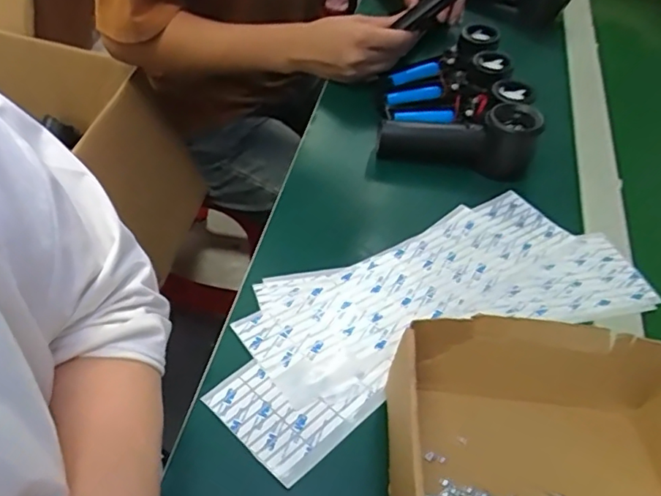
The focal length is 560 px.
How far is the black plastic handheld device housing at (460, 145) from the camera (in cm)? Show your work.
Edges: (377, 141), (537, 141)
Physical size ~ 17.1 cm
Apparent size = 537 - 377 = 160 px
Depth = focal length * physical size / apparent size = 560 * 17.1 / 160 = 59.9 cm
